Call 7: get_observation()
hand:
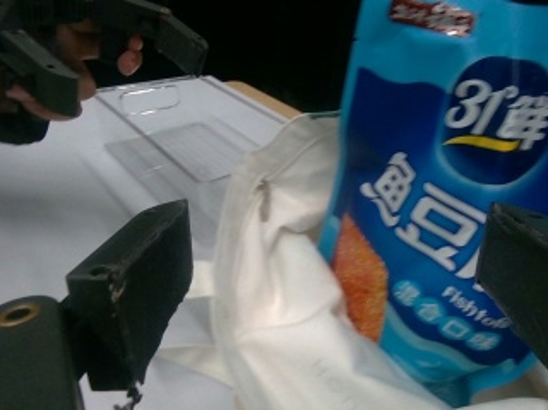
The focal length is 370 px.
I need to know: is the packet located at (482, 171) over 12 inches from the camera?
no
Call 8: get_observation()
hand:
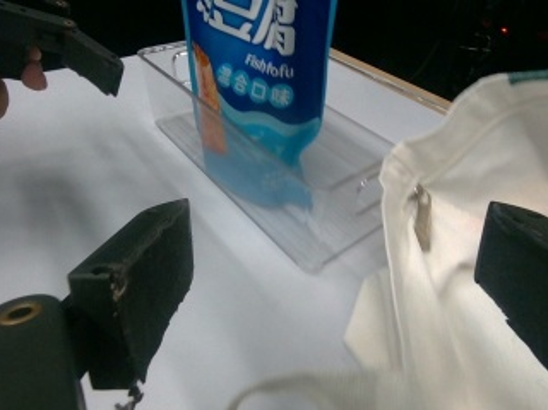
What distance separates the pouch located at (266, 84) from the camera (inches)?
9.1
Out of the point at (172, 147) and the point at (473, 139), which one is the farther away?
point at (172, 147)
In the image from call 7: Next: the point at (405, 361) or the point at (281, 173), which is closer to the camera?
point at (405, 361)
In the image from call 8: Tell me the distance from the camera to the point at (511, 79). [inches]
6.7
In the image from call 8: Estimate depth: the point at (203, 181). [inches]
13.4
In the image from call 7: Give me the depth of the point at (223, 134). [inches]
23.2
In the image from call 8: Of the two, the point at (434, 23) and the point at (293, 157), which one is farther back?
point at (434, 23)
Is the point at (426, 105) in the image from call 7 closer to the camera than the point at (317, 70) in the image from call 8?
yes
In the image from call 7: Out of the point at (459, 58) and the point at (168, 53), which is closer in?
point at (459, 58)
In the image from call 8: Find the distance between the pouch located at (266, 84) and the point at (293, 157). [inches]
2.2
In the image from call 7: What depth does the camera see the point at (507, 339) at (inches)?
7.2
